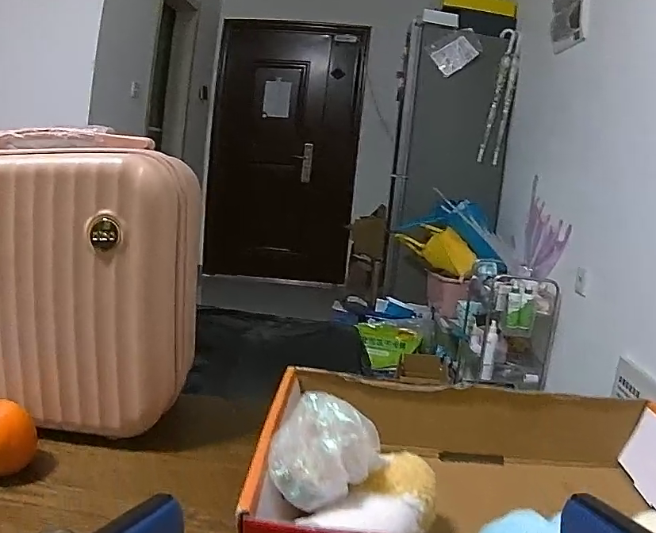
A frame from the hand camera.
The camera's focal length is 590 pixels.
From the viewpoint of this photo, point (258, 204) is 4.81 m away.
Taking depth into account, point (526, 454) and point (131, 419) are 0.34 m apart.
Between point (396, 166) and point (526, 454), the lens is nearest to point (526, 454).
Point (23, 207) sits 0.42 m from the camera.
